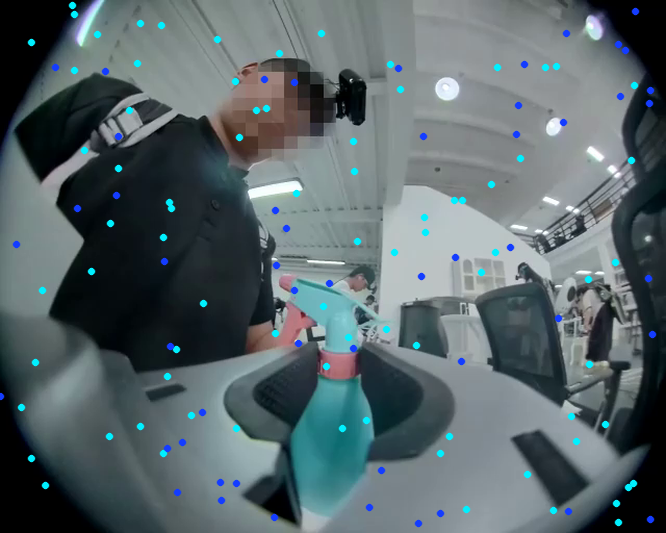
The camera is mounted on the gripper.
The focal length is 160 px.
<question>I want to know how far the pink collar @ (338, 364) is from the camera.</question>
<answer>about 0.11 metres</answer>
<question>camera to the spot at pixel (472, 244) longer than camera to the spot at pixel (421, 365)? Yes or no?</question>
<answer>yes</answer>
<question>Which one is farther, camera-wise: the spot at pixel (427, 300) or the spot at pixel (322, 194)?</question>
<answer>the spot at pixel (322, 194)</answer>
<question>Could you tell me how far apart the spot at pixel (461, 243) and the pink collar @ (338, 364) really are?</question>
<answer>about 3.30 metres</answer>
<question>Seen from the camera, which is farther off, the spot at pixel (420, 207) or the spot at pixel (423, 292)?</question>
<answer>the spot at pixel (420, 207)</answer>
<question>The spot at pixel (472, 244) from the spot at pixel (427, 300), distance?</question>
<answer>about 2.14 metres</answer>
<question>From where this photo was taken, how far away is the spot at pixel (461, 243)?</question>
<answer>about 2.48 metres</answer>
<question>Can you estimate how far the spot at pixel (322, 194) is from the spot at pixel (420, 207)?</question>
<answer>about 1.87 metres</answer>
